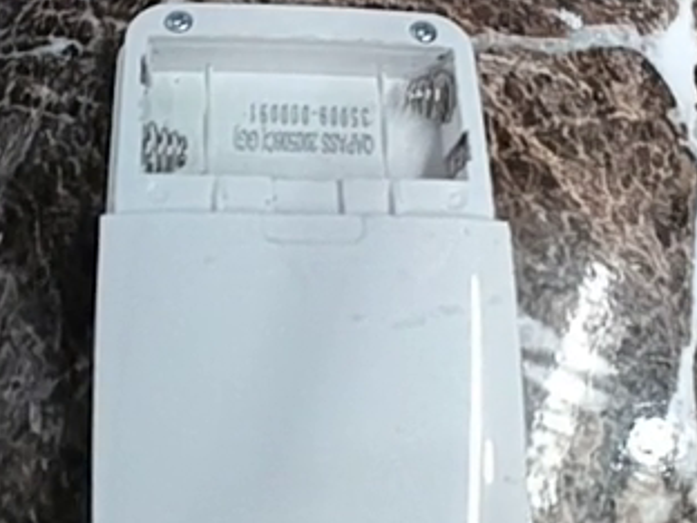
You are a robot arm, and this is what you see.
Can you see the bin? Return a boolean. false
Where in the image can you see a remote control? If it isn't there, say 'none'. [304, 445]
